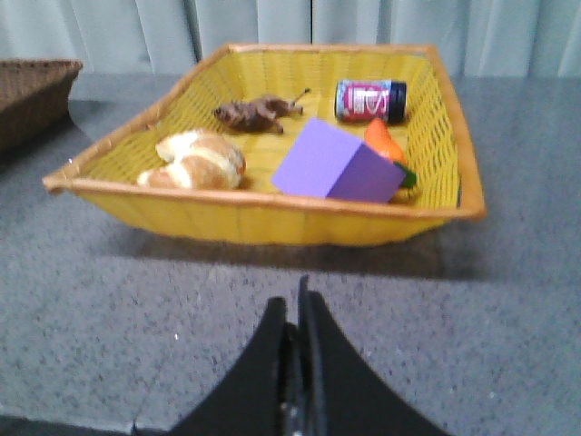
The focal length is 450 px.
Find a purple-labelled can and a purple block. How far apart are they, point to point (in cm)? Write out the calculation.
Purple-labelled can: pixel (361, 100), depth ~ 49.9 cm
Purple block: pixel (329, 163), depth ~ 30.2 cm
Difference in the image plane ~ 10.4 cm
Depth difference = 49.9 - 30.2 = 19.7 cm
Distance = sqrt(difference in the image plane**2 + depth difference**2) = sqrt(10.4**2 + 19.7**2) = 22.3 cm
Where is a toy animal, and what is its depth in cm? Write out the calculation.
Pixel: (255, 115)
Opposite edges: (261, 98), (266, 131)
Size in the image = sqrt((266 - 261)**2 + (131 - 98)**2) = 33 px
Physical size ~ 3.9 cm
Distance = focal length * physical size / size in the image = 450 * 3.9 / 33 = 53.2 cm
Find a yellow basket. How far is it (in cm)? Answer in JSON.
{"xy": [252, 213], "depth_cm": 29.5}
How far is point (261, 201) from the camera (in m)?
0.279
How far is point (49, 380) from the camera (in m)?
0.254
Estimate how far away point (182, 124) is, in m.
0.477
